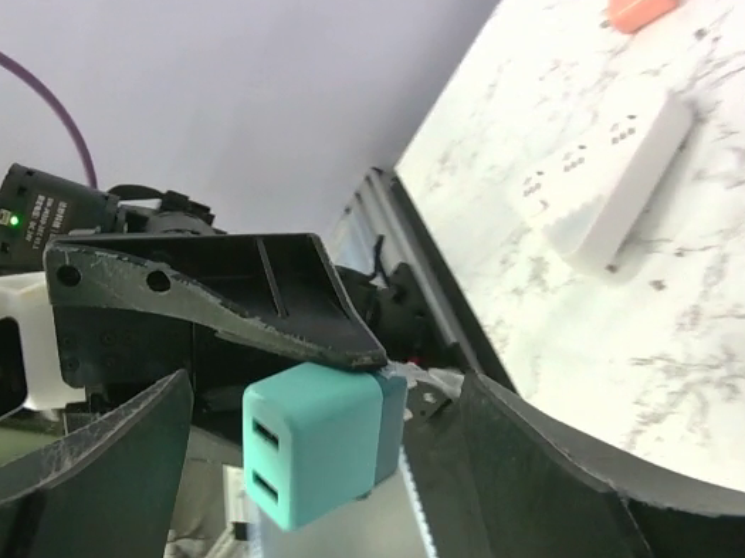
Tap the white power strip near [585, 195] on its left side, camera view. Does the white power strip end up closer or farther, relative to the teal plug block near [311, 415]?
farther
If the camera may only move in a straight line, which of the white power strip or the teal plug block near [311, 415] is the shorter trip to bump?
the teal plug block
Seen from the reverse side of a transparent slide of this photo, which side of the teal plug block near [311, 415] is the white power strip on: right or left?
left
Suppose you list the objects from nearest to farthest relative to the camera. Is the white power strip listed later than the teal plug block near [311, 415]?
yes
